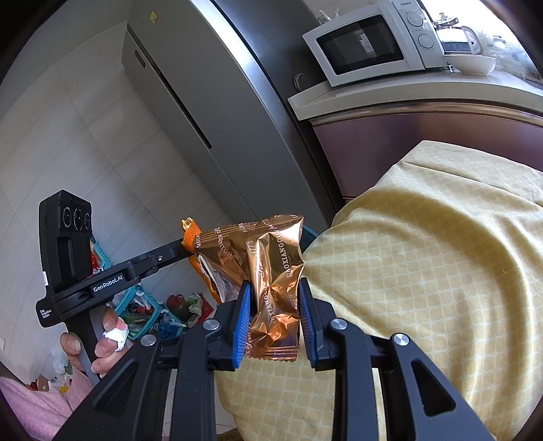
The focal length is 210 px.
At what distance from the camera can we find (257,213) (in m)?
1.165

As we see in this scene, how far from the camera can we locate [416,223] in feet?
0.576

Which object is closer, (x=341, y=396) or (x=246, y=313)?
(x=341, y=396)

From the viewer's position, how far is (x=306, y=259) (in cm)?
22.7

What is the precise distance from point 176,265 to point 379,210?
1.468m

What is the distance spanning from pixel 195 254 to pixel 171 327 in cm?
133.4

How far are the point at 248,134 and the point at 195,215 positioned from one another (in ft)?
2.919

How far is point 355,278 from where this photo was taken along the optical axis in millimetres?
176

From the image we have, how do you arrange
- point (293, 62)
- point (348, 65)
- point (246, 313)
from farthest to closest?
point (293, 62), point (348, 65), point (246, 313)

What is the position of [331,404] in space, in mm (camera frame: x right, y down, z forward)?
(41, 120, 107)

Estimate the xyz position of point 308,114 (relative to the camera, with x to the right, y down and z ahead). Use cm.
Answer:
(11.1, -37.6, 56.3)

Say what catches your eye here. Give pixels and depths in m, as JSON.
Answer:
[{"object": "crumpled copper-coloured snack wrapper", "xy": [272, 268], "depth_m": 0.122}, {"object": "yellow tablecloth", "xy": [424, 254], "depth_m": 0.150}]

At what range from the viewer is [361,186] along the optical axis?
66.1 centimetres

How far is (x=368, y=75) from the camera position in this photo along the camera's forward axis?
1.578 feet

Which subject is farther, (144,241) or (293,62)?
(144,241)

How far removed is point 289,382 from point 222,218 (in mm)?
1480

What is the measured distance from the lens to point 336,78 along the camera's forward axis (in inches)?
22.45

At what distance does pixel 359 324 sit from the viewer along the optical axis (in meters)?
0.143
